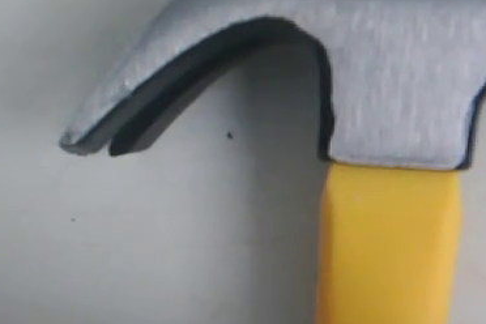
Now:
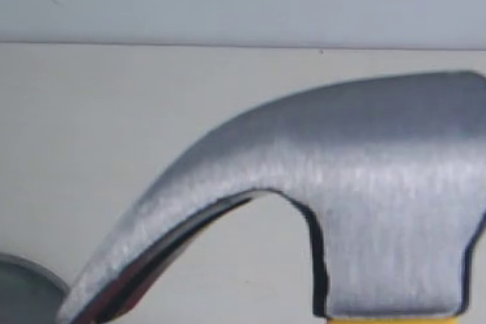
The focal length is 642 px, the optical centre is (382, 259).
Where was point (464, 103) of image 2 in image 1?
moved
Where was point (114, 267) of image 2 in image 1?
moved
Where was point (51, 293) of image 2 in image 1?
out of view
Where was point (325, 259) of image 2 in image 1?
moved
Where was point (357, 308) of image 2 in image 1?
moved
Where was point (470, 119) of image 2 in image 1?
moved
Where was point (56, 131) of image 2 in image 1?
out of view
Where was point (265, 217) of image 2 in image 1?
out of view
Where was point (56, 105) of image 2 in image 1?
out of view
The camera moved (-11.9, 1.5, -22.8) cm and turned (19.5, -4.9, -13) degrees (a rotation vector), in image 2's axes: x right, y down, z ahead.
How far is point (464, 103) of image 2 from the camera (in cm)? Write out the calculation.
Match in image 1: it moved, so can't triangulate
Depth by eye: about 9.0 cm
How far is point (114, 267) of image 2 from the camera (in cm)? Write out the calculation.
Match in image 1: it moved, so can't triangulate
Depth by eye: about 9.7 cm
